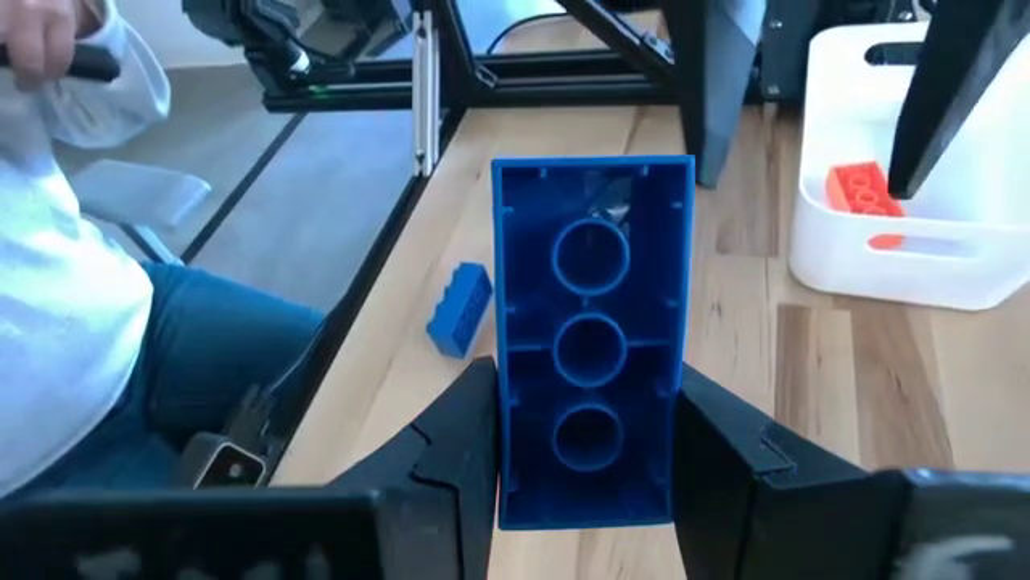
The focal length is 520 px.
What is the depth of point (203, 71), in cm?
283.4
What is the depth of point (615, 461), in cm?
9.5
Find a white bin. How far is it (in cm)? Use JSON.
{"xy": [956, 266], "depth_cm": 29.4}
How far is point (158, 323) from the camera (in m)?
0.63
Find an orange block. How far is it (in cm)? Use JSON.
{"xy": [856, 182], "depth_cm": 37.2}
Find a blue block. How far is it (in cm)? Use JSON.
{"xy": [591, 215], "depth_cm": 8.8}
